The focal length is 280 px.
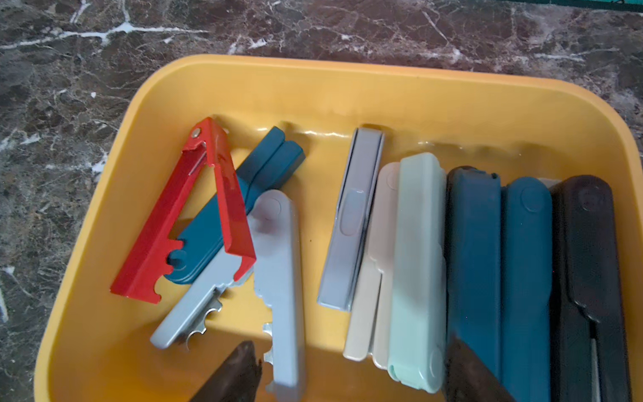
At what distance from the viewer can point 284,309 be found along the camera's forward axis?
0.697 ft

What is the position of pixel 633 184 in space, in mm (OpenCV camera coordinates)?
(194, -10, 157)

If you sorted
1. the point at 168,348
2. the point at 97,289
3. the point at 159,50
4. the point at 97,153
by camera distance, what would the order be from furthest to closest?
1. the point at 159,50
2. the point at 97,153
3. the point at 168,348
4. the point at 97,289

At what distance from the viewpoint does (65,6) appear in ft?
1.21

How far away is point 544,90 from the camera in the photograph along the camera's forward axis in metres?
0.18

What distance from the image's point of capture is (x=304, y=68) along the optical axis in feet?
0.69

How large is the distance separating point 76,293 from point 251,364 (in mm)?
171

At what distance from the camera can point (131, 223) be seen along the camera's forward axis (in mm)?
228

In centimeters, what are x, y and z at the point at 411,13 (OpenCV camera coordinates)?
(10.1, -19.5, 30.0)

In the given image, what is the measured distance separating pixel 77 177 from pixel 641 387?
0.46 meters

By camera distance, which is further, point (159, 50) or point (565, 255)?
point (159, 50)

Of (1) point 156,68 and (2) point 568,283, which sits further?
(1) point 156,68

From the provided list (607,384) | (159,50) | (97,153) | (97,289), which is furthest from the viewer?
(159,50)

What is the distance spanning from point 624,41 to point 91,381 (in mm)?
529

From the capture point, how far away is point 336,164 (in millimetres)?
263

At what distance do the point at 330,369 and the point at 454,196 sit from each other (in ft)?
0.50

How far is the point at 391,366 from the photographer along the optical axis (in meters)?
0.18

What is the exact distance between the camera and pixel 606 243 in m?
0.16

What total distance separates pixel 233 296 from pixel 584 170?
11.42 inches

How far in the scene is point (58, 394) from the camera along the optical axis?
0.18 metres

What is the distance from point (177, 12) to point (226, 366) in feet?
1.27

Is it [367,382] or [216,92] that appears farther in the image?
[216,92]

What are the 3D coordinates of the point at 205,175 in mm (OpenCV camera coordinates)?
(-107, -23, 277)
